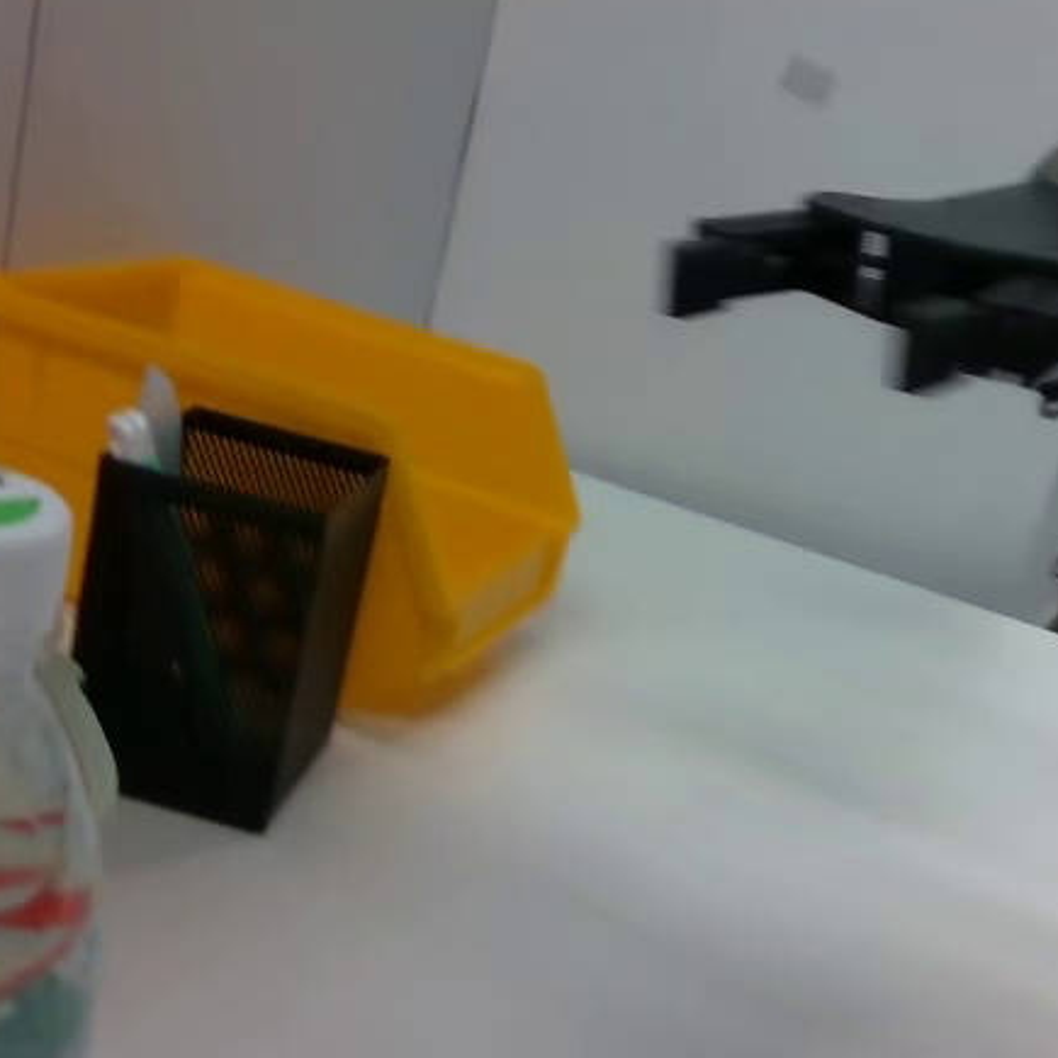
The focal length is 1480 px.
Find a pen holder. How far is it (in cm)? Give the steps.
Position in the image: (224, 570)
Opposite edges: (172, 808), (254, 423)
Apparent span = sqrt((254 - 172)^2 + (808 - 423)^2) = 394 px
True span: about 12.9 cm
Depth = focal length * true span / apparent span = 1480 * 12.9 / 394 = 48.5 cm
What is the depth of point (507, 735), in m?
0.567
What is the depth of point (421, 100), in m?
0.851
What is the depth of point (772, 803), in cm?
56.5
